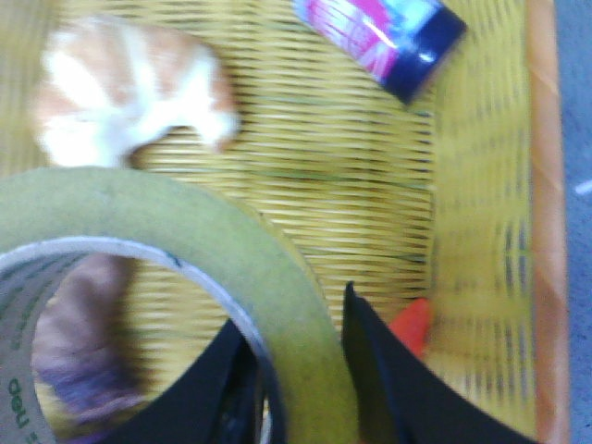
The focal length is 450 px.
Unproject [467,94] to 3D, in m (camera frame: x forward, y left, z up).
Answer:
(0.249, -0.095, 0.063)

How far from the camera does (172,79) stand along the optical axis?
22.6 centimetres

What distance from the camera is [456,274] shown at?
24.1 cm

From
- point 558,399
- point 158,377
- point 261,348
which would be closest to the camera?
point 261,348

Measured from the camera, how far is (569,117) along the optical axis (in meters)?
0.276

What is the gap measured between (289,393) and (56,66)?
0.212 meters

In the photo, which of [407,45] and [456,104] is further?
[456,104]

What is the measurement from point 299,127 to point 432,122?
0.078 metres

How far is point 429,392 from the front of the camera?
7.3cm

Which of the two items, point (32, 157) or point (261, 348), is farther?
point (32, 157)

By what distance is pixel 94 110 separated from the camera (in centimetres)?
22.2

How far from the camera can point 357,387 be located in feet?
0.312

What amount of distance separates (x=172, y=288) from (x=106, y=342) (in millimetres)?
42

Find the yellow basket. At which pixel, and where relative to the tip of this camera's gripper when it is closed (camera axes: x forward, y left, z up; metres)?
[481, 231], offset (0.113, -0.092, 0.022)

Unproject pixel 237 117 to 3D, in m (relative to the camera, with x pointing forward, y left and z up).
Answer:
(0.267, 0.033, 0.055)

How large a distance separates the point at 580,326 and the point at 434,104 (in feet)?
0.497

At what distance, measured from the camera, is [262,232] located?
0.093 metres

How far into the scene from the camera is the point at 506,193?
21.9 centimetres

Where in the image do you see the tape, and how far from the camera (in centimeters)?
(185, 268), 8.8 centimeters
